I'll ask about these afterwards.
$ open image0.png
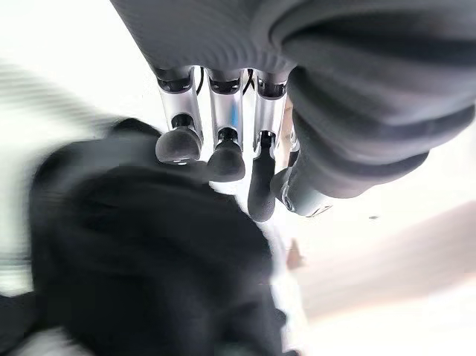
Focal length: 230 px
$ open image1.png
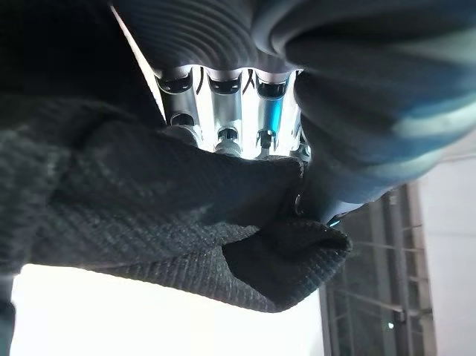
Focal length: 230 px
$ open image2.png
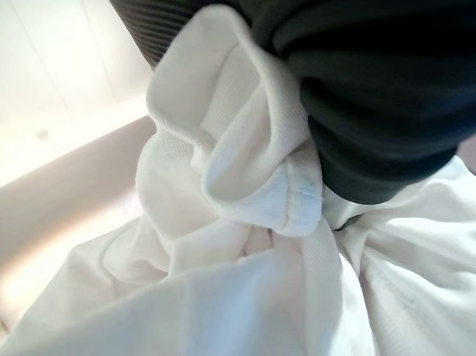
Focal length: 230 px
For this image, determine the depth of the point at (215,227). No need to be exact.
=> 8 centimeters
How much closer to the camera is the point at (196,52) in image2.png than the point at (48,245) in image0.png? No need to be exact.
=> 5 centimeters
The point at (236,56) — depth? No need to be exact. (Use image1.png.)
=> 8 centimeters
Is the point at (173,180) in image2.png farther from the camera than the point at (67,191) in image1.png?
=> Yes
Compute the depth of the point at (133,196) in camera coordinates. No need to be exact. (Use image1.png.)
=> 6 centimeters
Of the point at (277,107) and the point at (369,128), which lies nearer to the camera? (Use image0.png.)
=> The point at (369,128)
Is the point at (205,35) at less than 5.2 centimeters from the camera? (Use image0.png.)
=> No
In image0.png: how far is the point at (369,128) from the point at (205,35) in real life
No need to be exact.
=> 6 centimeters
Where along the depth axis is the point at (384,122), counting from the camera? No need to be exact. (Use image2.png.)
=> 6 centimeters
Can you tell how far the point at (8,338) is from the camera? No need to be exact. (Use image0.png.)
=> 10 centimeters
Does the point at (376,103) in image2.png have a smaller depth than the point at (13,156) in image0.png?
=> Yes
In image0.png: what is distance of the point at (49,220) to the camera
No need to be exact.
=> 13 centimeters
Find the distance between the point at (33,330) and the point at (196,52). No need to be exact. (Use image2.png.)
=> 15 centimeters
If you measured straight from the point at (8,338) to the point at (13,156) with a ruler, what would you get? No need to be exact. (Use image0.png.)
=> 10 centimeters
